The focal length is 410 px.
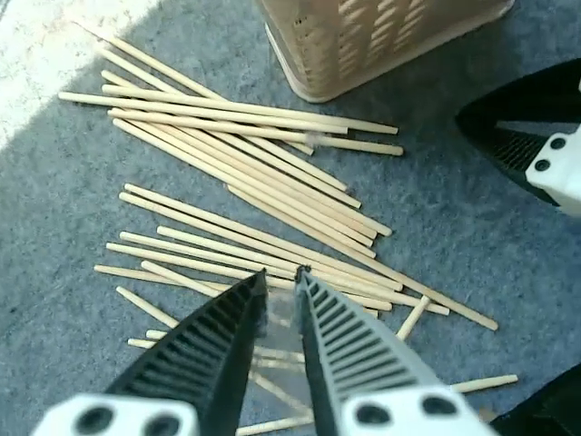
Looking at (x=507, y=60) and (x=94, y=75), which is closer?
(x=507, y=60)

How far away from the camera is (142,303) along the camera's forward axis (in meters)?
0.283

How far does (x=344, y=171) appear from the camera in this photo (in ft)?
0.854

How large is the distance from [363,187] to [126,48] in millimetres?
187

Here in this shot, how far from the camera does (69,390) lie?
0.969 feet

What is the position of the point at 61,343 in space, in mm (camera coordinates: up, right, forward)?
(-90, -164, 295)

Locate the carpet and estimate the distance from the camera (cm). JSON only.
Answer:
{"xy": [472, 227], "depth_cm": 25.0}

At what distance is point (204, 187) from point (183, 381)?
20.0cm

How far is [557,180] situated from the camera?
15.7 centimetres

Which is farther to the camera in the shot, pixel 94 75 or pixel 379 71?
pixel 94 75

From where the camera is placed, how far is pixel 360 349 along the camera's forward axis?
3.71 inches

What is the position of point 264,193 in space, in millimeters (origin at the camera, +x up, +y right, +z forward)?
(16, -17, 266)

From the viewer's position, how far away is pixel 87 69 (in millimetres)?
286

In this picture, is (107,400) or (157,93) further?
(157,93)

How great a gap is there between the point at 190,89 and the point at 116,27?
7.0 cm

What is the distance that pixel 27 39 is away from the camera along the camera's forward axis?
0.963 ft

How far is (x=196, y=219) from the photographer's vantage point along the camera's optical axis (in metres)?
0.274

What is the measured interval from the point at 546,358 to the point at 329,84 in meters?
0.210
